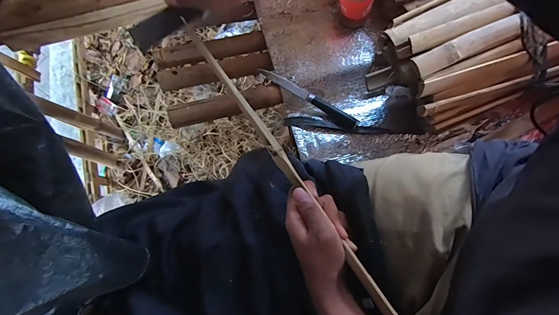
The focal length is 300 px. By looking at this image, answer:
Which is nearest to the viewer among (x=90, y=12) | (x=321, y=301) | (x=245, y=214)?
(x=321, y=301)

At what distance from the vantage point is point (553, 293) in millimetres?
199

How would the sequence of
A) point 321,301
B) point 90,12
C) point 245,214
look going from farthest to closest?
1. point 90,12
2. point 245,214
3. point 321,301

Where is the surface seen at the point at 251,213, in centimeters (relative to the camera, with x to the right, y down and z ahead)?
(-4.2, 8.5, 45.7)

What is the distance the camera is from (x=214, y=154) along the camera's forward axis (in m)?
1.062

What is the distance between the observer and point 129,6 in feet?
1.902

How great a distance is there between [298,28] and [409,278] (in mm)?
513

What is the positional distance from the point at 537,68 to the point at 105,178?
1.267 m

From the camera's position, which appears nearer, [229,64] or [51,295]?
[51,295]

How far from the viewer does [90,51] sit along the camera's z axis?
1205 mm

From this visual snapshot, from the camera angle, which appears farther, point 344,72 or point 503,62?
point 344,72

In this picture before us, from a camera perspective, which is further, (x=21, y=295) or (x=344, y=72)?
(x=344, y=72)

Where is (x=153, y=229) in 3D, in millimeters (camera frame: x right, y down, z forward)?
(-214, 121, 511)

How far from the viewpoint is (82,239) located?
389 mm

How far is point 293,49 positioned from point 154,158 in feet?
2.295

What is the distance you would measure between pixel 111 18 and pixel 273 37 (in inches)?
12.52

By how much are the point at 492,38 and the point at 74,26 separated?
734mm

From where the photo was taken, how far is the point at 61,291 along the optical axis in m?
0.378

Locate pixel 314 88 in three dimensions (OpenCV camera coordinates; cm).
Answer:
(7.1, -13.8, 61.1)

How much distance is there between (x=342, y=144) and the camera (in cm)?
56.9

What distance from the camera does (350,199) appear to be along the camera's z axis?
1.315 ft

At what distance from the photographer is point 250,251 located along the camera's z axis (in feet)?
1.418

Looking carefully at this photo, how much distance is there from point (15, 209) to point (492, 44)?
0.670 metres
